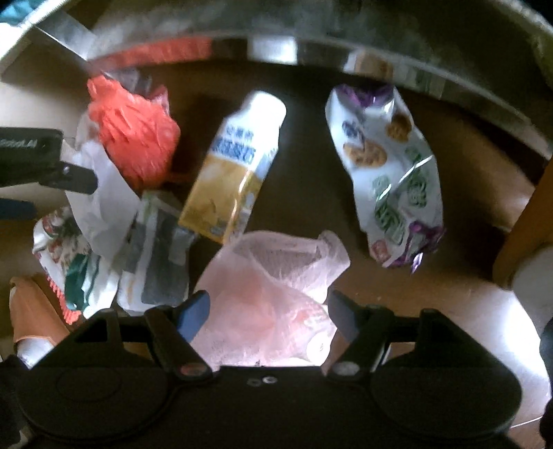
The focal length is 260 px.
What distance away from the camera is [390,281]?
0.222 meters

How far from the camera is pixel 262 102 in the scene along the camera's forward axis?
20.2 cm

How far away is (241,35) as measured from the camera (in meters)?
0.139

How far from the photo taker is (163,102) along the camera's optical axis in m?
0.231

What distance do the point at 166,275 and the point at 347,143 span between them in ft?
0.649

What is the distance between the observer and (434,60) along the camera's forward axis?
11.5 centimetres

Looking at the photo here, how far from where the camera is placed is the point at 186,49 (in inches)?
6.28

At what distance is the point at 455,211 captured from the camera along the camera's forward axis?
0.211 meters

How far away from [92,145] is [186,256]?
158 millimetres

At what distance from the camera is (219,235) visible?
197mm

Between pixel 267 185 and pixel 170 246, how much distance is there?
0.351 feet

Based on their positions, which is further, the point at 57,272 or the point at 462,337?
the point at 57,272

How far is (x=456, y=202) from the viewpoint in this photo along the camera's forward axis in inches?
8.28

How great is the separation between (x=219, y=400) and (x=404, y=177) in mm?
210

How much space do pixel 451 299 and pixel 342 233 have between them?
0.138 meters

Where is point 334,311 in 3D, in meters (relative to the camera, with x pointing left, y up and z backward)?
(-0.029, -0.037, -0.117)

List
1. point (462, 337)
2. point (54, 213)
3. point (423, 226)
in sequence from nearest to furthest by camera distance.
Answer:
1. point (462, 337)
2. point (423, 226)
3. point (54, 213)

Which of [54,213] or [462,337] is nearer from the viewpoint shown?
[462,337]

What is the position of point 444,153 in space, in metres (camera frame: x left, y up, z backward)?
(-0.176, 0.083, -0.211)

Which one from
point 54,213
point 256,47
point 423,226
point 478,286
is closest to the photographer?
point 256,47

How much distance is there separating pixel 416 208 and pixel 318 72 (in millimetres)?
173

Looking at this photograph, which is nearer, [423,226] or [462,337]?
[462,337]

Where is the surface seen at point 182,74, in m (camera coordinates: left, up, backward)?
(0.112, 0.196, -0.257)
